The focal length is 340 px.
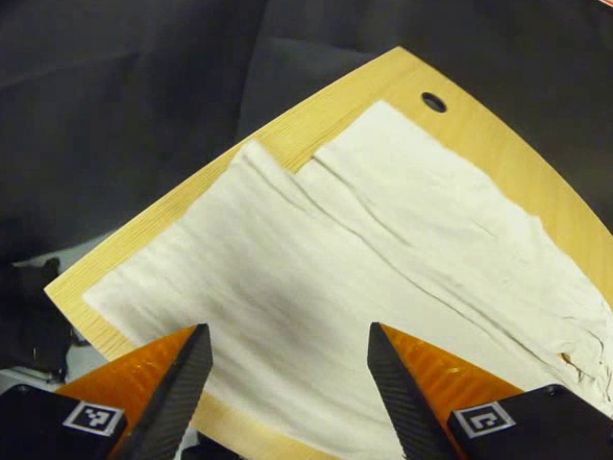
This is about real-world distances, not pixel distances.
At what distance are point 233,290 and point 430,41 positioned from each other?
70.8cm

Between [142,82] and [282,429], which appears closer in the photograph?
[282,429]

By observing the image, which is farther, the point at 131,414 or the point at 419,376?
the point at 419,376

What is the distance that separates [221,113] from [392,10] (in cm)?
50.5

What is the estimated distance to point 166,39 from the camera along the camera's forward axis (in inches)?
19.14

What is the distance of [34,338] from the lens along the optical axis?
71.8 cm

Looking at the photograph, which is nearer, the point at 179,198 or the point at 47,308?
the point at 179,198

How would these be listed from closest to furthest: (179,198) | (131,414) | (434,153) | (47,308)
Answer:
(131,414)
(179,198)
(434,153)
(47,308)

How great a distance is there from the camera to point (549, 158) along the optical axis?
0.641 metres

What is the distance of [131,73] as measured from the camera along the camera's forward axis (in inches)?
20.28

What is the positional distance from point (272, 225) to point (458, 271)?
24.9cm

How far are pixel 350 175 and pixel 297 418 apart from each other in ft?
1.062

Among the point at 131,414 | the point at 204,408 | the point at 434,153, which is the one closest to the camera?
the point at 131,414

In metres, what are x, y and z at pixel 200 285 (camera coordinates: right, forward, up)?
(-0.099, 0.301, -0.061)

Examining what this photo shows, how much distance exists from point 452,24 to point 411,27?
102mm

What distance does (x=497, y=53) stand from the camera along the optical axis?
52.5 centimetres

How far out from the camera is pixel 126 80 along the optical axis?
524mm

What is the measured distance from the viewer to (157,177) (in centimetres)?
88.6

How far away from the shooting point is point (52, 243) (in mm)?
861

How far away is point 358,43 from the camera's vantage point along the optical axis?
661 mm

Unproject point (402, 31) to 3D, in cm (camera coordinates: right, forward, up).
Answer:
(22.9, 61.1, 50.3)

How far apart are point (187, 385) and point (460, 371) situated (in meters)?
0.103

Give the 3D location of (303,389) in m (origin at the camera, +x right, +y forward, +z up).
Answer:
(-0.001, 0.283, -0.172)
